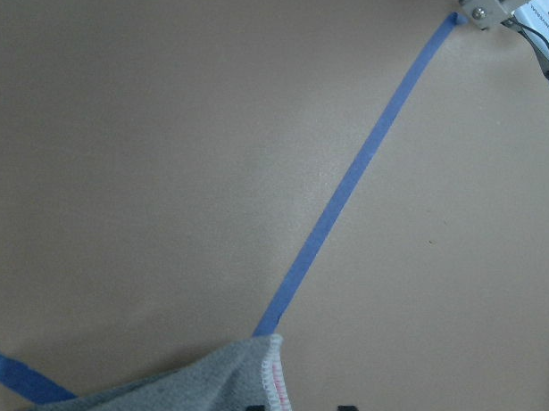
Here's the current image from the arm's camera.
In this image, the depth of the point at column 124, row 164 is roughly 201 millimetres.
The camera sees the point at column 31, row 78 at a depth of 190 millimetres.
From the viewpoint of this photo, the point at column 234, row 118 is 232 millimetres away.
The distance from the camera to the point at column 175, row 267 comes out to 204 millimetres.
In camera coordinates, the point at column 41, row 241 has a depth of 180 millimetres.
